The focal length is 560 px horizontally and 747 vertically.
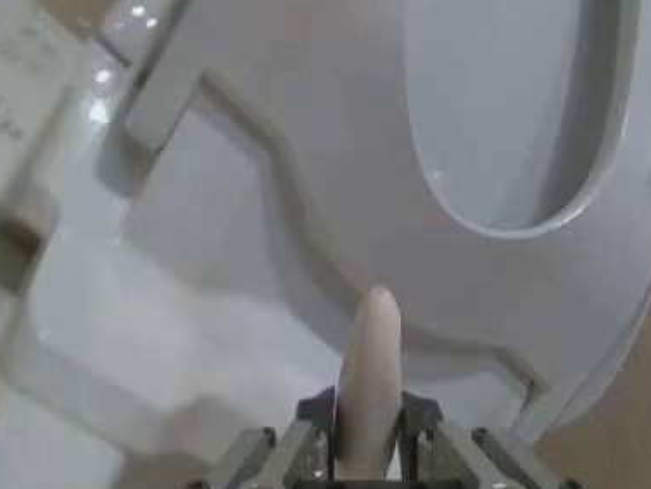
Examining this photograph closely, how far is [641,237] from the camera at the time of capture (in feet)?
1.380

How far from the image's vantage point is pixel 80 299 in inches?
11.33

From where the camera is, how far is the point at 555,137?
458 mm

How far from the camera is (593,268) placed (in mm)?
410

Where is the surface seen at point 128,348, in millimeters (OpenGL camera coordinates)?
(-102, -40, -293)

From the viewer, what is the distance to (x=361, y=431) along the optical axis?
6.93 inches

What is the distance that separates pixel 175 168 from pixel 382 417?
0.641ft

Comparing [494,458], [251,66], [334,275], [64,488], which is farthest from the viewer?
[334,275]

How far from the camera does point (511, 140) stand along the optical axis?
444 millimetres

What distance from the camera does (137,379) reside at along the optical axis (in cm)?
29.0

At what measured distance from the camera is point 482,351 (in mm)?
420

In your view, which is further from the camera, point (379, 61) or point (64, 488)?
point (379, 61)

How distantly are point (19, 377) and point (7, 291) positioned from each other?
0.045m

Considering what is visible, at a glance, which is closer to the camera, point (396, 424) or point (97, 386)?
point (396, 424)

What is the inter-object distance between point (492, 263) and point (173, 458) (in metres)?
0.226

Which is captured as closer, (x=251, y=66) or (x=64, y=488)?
(x=64, y=488)

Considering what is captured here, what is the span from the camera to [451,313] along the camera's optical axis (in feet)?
1.291

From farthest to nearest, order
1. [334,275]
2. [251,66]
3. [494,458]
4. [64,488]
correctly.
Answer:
[334,275]
[251,66]
[64,488]
[494,458]

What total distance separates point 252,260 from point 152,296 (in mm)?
66

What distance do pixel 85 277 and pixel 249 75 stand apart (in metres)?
0.119

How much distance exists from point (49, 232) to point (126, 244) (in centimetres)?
4.0

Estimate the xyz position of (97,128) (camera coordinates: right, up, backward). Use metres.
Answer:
(-0.134, 0.051, -0.331)

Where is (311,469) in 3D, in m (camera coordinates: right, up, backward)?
(-0.004, -0.048, -0.158)
